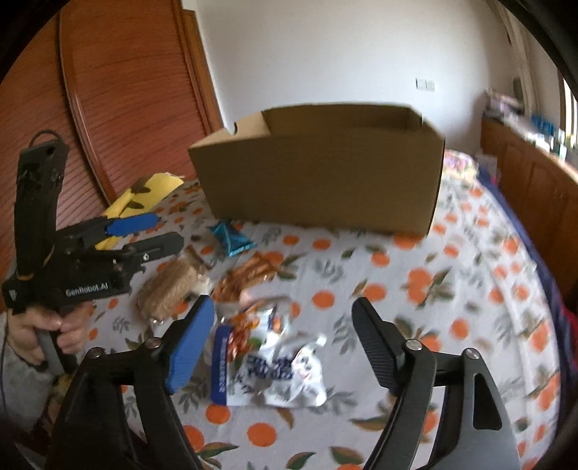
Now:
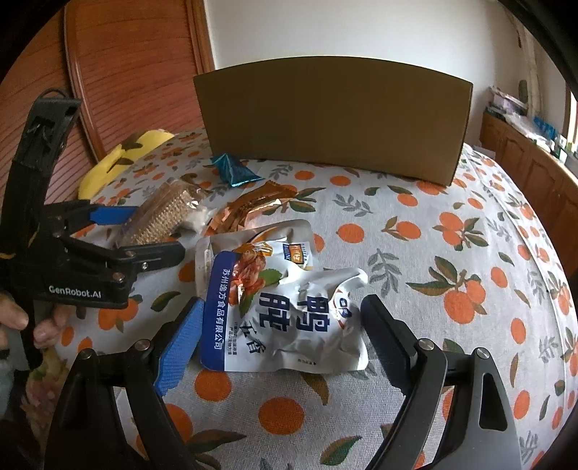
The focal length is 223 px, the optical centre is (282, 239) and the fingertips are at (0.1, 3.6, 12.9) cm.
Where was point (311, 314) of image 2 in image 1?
[280, 369]
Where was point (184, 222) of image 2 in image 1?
[192, 292]
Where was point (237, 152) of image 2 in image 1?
[234, 215]
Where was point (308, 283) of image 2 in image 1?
[281, 347]
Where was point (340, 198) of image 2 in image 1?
[318, 264]
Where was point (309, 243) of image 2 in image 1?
[288, 314]
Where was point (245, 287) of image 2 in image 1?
[237, 350]
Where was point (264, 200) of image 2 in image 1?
[254, 276]
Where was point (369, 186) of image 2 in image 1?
[347, 247]
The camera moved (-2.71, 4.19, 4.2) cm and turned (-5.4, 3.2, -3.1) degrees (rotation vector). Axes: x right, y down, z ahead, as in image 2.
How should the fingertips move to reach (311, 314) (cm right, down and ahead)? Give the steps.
In image 1: (280, 369)
Lens distortion: large, but it has little effect on this depth
Without the rotation = (280, 369) rotated by (5.4, -3.2, 3.1) degrees = (262, 342)
Disparity in x = 262 - 311 = -49 px
Pixels from centre = 262 - 282 = -20 px
Depth = (focal length · move right - pixels from centre · move ahead) / disparity = (223 · (-2.71) - (-20) · 4.2) / (-49) = (-604.33 - (-84)) / (-49) = -520.33 / (-49) = 10.6 cm
Right of the camera = (x - centre x) · depth / focal length = (311 - 282) · 10.6 / 223 = 1.4 cm
Down from the camera = (y - centre y) · depth / focal length = (314 - 239) · 10.6 / 223 = 3.6 cm
Offset = (right, down, depth) - fingertips = (1.4, 3.6, 10.6) - (0.1, 3.6, 12.9) = (1.3, 0.0, -2.3) cm
Is that point where the fingertips would close? yes
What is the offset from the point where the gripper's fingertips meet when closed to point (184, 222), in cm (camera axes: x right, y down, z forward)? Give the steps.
In image 1: (192, 292)
Lens distortion: too large to triangulate
Depth by eye ≈ 16.8 cm
Right of the camera ≈ -7.9 cm
Down from the camera ≈ -1.3 cm
Offset = (right, down, depth) - fingertips = (-7.9, -1.3, 16.8) - (0.1, 3.6, 12.9) = (-8.0, -4.9, 3.9) cm
Is that point where the fingertips would close? no
